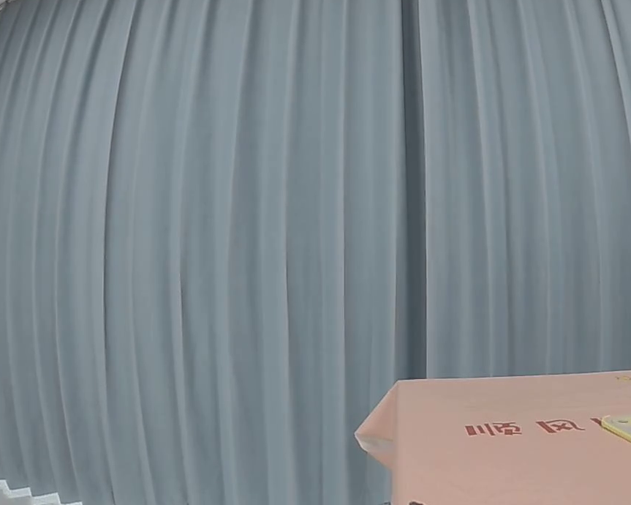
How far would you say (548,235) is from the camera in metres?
1.127

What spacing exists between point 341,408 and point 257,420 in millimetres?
339

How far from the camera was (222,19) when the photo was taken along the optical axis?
4.999 ft

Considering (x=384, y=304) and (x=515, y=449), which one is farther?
(x=384, y=304)

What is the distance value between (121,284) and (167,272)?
213 mm

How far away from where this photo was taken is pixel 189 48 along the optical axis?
151.6 centimetres

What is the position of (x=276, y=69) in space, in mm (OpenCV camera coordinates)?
(-160, -692, 1414)

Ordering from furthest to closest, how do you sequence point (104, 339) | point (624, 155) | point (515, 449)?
point (104, 339), point (624, 155), point (515, 449)

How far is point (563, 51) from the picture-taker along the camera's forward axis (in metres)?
1.216

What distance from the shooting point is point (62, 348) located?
1.471 metres

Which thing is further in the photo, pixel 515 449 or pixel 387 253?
pixel 387 253

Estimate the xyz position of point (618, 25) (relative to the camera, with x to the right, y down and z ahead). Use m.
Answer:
(1.182, -1.013, 1.174)

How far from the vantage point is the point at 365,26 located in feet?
4.495

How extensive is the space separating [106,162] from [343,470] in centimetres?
151.5

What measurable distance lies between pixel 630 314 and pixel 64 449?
239.1 cm

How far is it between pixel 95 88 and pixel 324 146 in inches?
44.26

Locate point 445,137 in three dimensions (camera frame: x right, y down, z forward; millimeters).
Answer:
(427, -402, 1236)

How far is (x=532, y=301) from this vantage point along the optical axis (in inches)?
44.88

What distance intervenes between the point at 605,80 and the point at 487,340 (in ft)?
3.678

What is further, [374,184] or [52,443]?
[52,443]

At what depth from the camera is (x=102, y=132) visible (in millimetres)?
1549

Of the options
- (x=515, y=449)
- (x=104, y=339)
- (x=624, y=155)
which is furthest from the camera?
(x=104, y=339)

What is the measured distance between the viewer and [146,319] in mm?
1412
